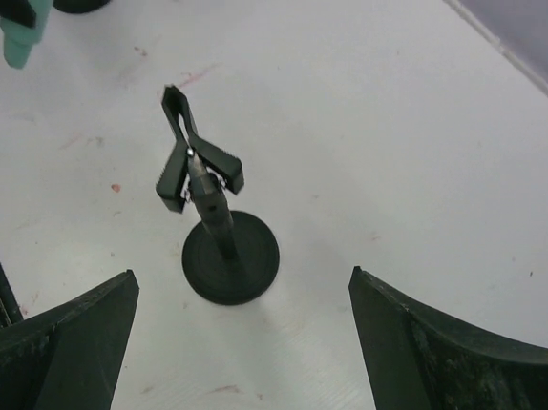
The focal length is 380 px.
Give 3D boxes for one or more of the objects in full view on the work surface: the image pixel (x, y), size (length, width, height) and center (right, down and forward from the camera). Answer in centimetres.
black wine bottle stopper stand: [230, 257]; [15.5, 10.8, 22.7]; [-4.6, -0.6, 33.2] cm

